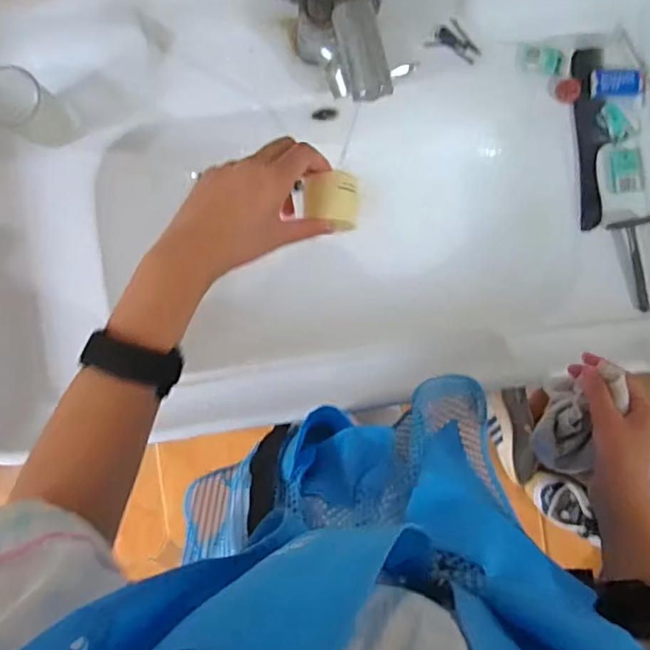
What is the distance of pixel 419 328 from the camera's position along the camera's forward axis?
705 millimetres

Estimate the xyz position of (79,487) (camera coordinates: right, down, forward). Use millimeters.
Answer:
(-148, 97, 350)

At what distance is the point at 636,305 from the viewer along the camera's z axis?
632 mm

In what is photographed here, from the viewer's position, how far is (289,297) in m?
0.718

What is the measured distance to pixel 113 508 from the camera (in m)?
0.377

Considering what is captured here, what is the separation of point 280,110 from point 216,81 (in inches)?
3.09

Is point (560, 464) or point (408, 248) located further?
point (408, 248)

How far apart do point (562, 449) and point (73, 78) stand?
0.617 meters

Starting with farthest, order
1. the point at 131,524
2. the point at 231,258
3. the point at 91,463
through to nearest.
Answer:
the point at 131,524 → the point at 231,258 → the point at 91,463

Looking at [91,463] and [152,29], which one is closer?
[91,463]

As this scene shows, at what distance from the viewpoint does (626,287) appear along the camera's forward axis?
0.633m

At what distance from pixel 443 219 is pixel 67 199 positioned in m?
0.436

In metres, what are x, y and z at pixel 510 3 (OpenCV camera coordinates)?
(0.201, -0.349, 0.589)

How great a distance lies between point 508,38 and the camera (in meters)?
0.609

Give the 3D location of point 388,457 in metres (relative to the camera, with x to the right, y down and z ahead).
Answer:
(0.054, 0.113, 0.496)

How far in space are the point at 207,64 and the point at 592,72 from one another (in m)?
0.430

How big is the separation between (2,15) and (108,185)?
18.9 centimetres

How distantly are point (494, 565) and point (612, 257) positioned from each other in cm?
38.3

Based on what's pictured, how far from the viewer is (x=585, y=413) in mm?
516

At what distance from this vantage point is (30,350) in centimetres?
60.2

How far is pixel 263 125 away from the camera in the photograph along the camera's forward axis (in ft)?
2.131

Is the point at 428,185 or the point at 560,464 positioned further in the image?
the point at 428,185

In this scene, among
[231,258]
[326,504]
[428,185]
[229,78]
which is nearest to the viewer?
[231,258]
